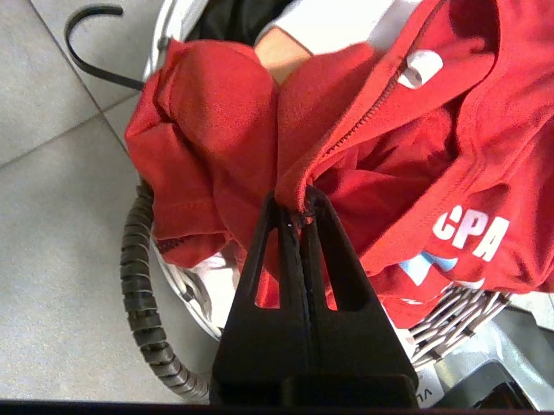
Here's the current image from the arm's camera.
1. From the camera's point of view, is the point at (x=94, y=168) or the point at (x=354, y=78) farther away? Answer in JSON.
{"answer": "point at (x=94, y=168)"}
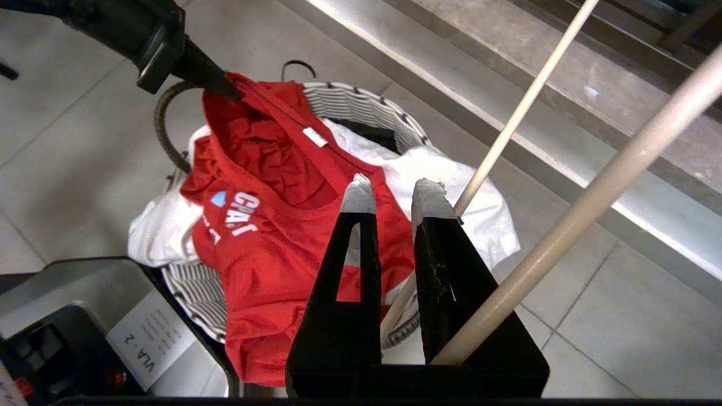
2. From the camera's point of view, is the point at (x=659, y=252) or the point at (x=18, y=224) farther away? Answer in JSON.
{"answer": "point at (x=18, y=224)"}
